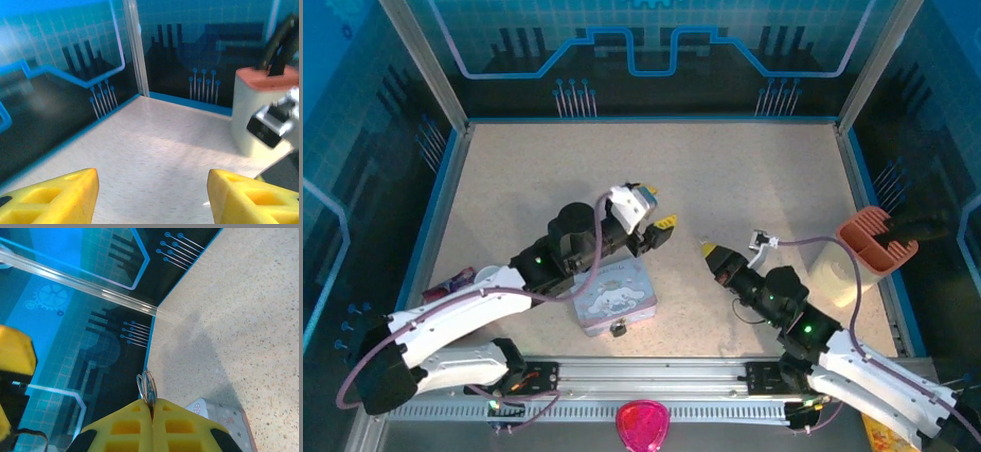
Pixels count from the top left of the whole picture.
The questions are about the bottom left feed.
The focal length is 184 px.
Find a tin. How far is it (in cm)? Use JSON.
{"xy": [219, 414], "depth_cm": 25.1}
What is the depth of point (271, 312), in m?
0.28
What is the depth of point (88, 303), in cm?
88.4
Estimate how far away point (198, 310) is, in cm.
51.7
